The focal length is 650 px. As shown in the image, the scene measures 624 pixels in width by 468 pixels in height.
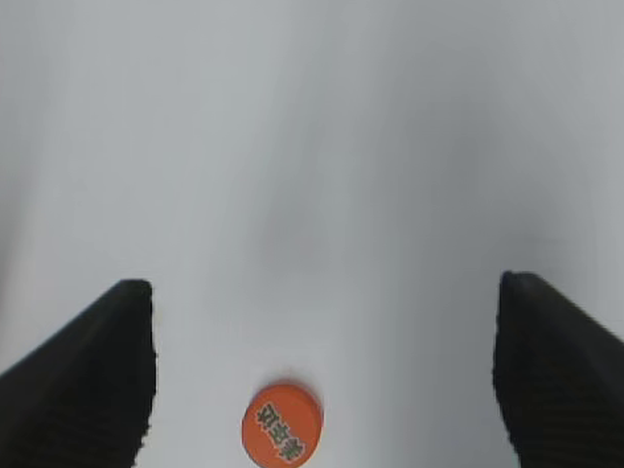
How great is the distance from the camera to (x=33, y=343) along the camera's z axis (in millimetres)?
265

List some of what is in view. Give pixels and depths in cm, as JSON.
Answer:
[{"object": "cap", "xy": [282, 429], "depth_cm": 24.7}]

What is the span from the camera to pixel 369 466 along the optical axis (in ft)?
0.837

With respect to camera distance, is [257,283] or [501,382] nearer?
[501,382]

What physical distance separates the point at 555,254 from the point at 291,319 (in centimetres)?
10.7

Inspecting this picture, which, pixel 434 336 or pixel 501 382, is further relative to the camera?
pixel 434 336

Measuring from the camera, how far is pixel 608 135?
0.837 ft

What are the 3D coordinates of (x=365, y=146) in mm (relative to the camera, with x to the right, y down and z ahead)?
(22, -36, 261)

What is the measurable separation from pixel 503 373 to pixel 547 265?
15.0cm

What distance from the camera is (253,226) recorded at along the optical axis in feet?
0.860

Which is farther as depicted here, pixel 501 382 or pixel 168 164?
pixel 168 164

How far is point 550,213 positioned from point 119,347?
0.198 meters

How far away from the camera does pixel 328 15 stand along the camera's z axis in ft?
0.867

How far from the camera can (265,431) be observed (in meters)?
0.246

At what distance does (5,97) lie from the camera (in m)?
0.271

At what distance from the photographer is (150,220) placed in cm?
26.5

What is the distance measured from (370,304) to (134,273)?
0.095m

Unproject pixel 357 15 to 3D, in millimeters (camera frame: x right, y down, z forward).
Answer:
(19, -91, 264)
